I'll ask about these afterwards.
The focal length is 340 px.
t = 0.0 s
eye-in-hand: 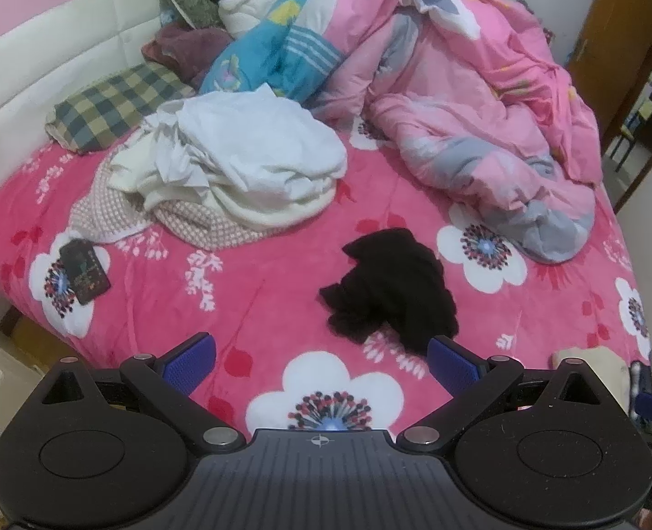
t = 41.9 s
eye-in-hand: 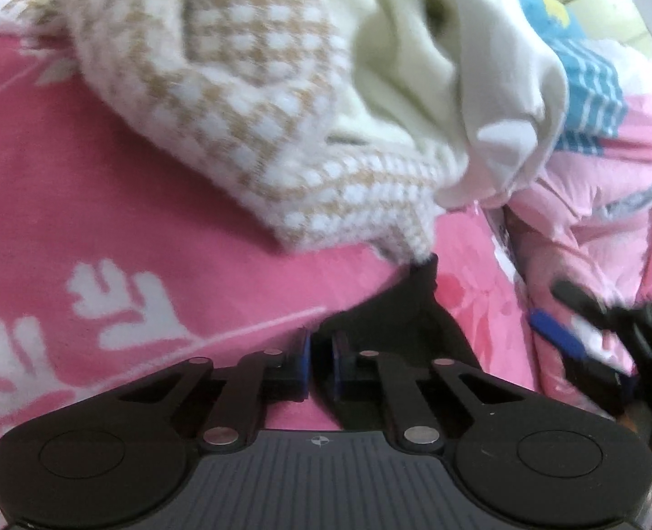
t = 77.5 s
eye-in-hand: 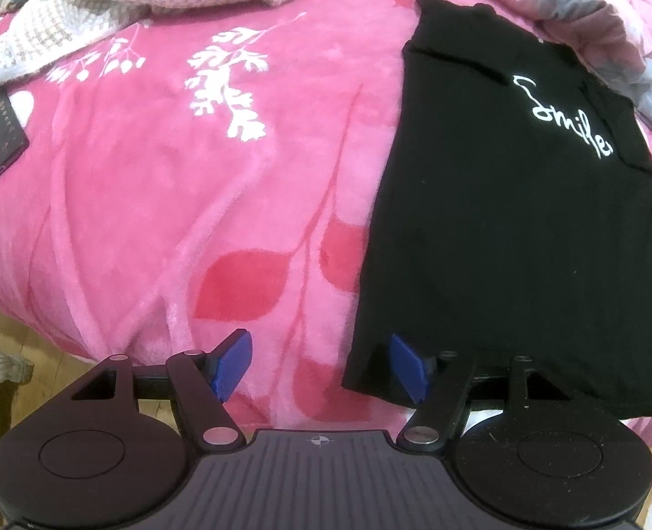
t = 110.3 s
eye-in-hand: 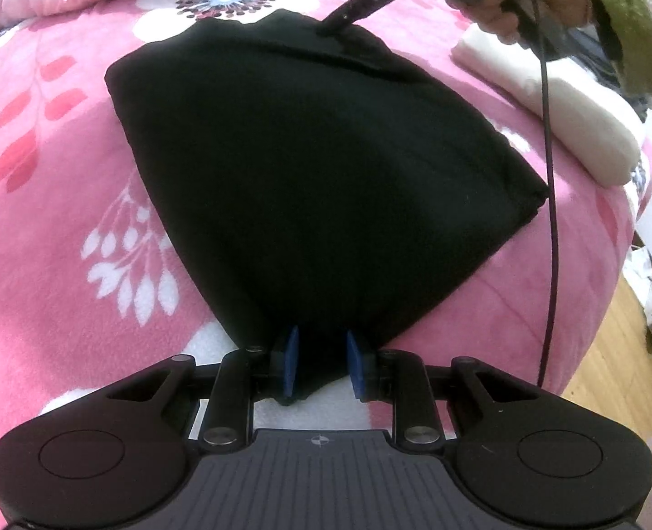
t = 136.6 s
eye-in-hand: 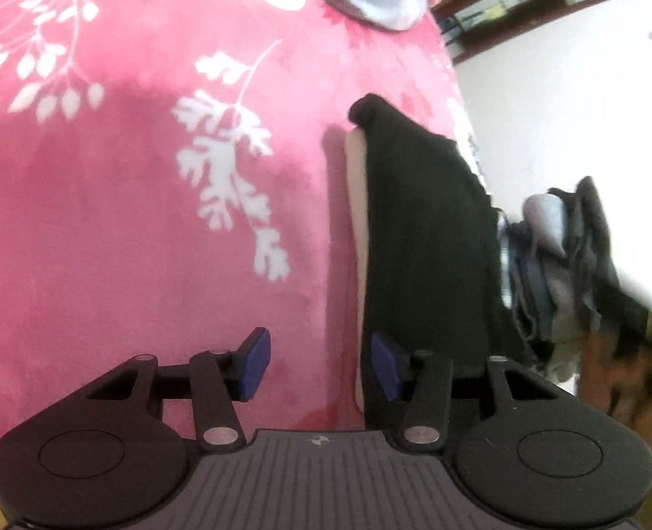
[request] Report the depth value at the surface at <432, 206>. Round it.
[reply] 26 cm.
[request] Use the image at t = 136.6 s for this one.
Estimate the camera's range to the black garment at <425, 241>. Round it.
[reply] 24 cm.
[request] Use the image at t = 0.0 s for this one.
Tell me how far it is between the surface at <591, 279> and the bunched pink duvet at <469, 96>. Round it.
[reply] 60 cm.
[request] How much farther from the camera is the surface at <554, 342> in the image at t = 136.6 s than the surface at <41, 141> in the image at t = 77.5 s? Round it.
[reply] 12 cm.
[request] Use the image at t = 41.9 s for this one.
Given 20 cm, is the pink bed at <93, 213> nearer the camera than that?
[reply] Yep.
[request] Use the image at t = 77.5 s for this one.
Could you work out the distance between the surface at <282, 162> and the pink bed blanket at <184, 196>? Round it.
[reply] 7 cm.
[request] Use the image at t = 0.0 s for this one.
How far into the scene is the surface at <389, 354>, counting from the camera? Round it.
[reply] 55 cm.
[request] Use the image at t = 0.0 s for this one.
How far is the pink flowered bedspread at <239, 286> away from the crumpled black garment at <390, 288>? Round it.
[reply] 26 cm.
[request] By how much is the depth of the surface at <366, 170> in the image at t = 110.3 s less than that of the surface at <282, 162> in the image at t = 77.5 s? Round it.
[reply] 4 cm.
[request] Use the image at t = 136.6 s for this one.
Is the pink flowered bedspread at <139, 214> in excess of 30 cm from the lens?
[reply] Nope.
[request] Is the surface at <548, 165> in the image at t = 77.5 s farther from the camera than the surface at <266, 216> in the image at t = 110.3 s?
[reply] Yep.
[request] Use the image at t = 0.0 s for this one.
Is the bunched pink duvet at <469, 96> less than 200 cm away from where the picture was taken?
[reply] Yep.
